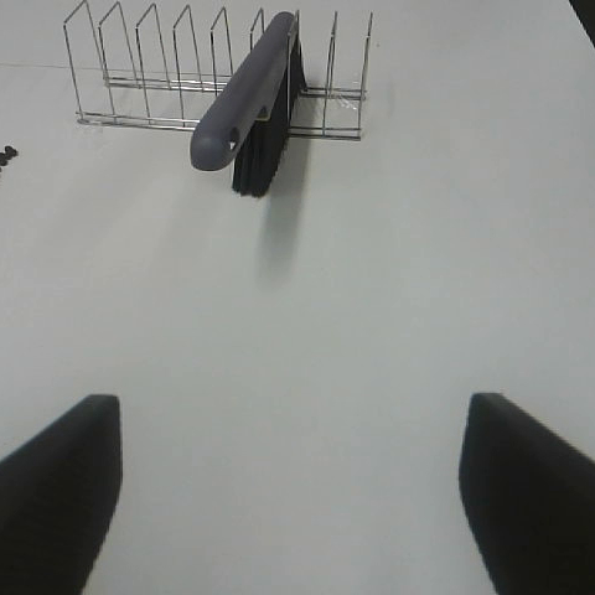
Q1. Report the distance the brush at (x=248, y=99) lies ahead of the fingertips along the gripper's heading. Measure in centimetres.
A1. 37.5cm

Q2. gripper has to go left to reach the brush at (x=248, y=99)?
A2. yes

